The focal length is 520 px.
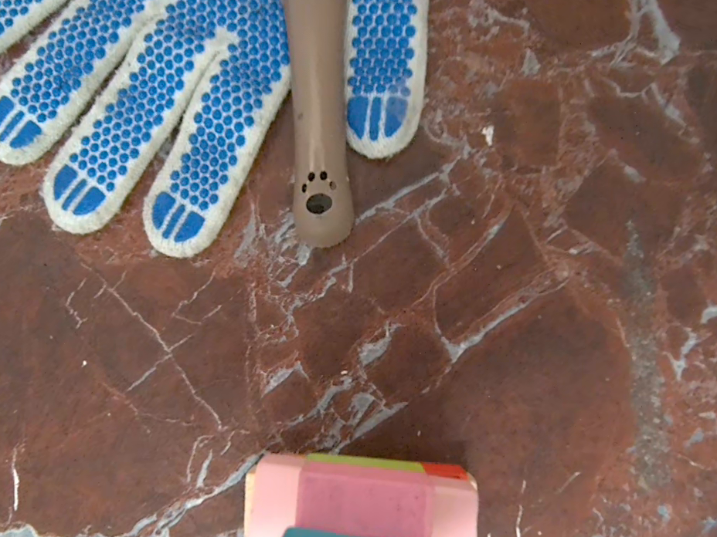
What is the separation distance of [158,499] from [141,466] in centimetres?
1.2

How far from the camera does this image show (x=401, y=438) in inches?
7.08

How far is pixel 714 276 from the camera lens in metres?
0.188

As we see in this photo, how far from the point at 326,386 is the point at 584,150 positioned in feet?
0.400

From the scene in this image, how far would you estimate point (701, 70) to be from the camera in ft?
0.656

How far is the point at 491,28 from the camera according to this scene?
204 millimetres

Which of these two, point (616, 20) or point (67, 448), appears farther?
point (616, 20)

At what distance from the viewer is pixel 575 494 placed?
0.176m

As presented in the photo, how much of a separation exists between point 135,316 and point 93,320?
0.016m

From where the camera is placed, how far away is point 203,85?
0.191 metres

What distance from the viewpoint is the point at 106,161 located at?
0.192 meters

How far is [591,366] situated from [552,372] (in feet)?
0.045

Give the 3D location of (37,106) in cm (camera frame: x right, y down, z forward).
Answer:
(-11.9, -5.5, 19.6)

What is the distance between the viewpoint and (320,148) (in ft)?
0.609

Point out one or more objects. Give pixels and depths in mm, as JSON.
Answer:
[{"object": "pink block", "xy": [361, 508], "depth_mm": 117}, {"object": "tan slotted scoop", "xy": [318, 96], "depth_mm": 189}, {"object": "glove", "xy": [140, 57], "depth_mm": 198}]

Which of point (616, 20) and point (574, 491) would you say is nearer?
point (574, 491)

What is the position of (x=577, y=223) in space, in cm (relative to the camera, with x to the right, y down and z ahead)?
(7.8, -1.4, 19.2)
